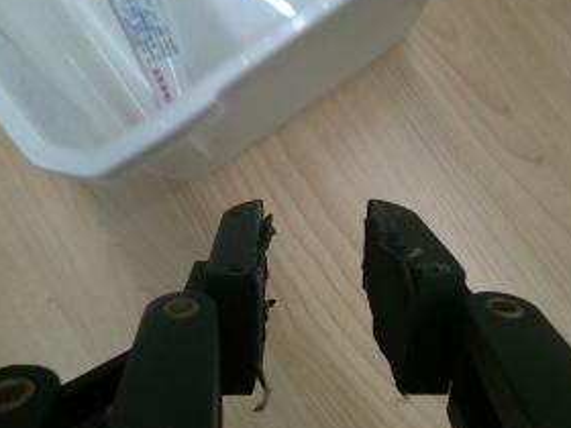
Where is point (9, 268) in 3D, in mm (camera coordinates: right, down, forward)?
(-161, 31, 254)

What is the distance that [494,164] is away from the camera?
24.2 cm

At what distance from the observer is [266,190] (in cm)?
24.7

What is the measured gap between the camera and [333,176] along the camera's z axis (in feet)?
0.805

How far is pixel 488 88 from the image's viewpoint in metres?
0.243

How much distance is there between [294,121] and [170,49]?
0.273 feet

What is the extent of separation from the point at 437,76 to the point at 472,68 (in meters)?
0.019

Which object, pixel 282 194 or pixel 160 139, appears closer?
pixel 160 139

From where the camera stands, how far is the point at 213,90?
5.29 inches

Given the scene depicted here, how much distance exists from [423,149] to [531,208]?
2.60 inches

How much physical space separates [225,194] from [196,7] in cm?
10.9

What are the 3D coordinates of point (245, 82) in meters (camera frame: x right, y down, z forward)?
(-0.013, -0.043, 0.143)

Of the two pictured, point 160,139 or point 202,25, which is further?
point 202,25

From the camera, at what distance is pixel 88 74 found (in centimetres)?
25.4

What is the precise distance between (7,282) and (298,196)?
6.93 inches

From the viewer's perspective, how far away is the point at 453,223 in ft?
0.793

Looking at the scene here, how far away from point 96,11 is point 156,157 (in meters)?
0.164

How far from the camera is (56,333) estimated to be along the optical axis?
251mm

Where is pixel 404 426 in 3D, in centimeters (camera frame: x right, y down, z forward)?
(6.5, 11.6, 24.1)

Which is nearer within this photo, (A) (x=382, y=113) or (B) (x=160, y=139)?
(B) (x=160, y=139)

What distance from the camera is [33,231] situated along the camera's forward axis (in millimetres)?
254
